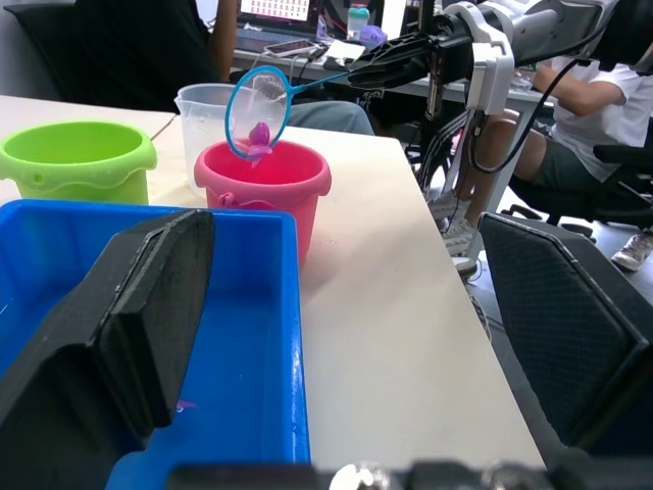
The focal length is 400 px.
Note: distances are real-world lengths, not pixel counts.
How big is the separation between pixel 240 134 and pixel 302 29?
144.6cm

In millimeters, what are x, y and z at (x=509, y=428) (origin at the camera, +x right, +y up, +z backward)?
(111, -110, -238)

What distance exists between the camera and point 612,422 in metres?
0.061

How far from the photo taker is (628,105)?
114.0cm

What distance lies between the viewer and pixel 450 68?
318mm

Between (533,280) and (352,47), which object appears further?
(352,47)

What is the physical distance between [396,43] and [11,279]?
333 mm

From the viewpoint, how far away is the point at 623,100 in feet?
3.693

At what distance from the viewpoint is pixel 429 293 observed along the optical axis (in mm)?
347

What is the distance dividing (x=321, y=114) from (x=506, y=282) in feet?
2.792

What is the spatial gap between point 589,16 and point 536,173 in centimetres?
99.3

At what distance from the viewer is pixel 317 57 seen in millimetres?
1108

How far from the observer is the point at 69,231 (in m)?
0.269

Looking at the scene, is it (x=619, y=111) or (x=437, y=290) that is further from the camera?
(x=619, y=111)

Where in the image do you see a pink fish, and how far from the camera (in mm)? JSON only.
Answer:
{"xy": [257, 137], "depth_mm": 340}

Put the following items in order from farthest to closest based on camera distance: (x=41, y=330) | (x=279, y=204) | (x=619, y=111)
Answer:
(x=619, y=111)
(x=279, y=204)
(x=41, y=330)

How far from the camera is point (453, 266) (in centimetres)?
38.3

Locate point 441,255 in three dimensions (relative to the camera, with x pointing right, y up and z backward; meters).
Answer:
(0.114, -0.010, -0.394)
